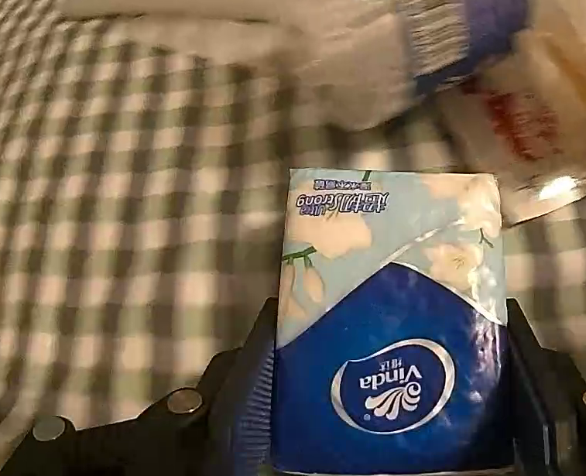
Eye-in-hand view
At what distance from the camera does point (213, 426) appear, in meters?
0.078 meters
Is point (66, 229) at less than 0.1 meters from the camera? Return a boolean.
False
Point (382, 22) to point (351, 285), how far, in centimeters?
6.5 centimeters
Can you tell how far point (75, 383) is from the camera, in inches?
4.6 inches
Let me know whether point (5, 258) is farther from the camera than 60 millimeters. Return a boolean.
True
